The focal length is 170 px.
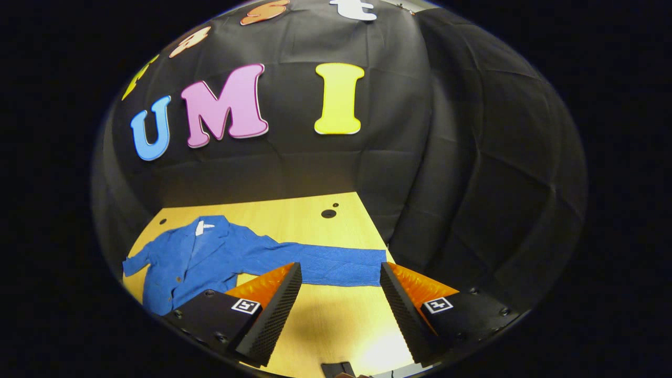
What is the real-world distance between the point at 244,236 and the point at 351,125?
22.86 inches

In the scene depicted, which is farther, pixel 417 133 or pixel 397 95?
pixel 417 133

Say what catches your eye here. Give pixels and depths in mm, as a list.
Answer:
- worktop (294, 215): 613 mm
- garment (210, 257): 359 mm

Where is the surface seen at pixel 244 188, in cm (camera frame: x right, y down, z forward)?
(-39.6, -2.2, 64.5)

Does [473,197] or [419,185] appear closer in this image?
[473,197]

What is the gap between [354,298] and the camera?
1.007 ft

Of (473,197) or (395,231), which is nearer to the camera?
(473,197)

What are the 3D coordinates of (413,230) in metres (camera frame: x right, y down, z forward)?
(0.392, 0.217, 0.777)

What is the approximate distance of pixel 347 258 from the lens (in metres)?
0.416

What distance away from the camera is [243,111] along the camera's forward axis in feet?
1.475

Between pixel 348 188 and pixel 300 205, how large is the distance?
0.736ft

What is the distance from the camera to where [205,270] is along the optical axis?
30.8 centimetres

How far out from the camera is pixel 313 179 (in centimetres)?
68.6

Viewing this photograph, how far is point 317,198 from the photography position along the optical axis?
0.729m

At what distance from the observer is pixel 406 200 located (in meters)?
0.806

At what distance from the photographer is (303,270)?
376 millimetres

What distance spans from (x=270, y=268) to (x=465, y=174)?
75.4 centimetres

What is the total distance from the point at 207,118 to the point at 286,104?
316 mm
